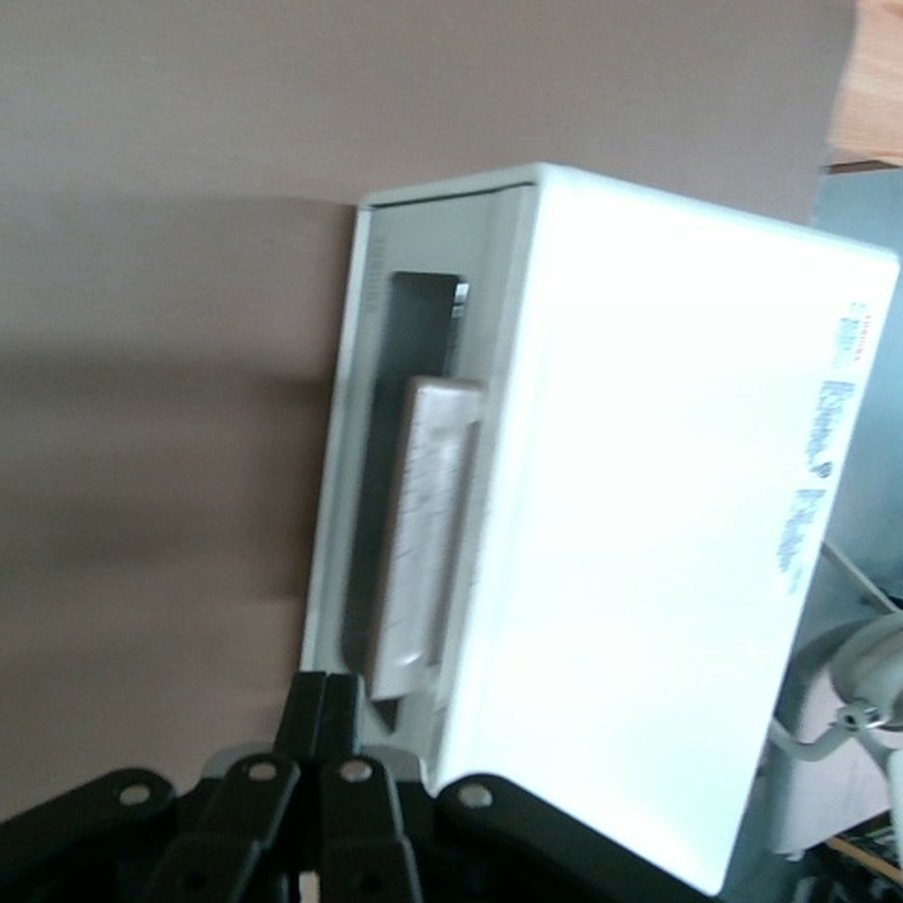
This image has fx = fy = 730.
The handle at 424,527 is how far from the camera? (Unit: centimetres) roughly 28.9 centimetres
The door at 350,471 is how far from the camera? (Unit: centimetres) roughly 42.5 centimetres
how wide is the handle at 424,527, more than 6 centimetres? no
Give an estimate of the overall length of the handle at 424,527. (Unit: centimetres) roughly 13.5 centimetres
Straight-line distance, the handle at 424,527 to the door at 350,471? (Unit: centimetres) roughly 14.2 centimetres
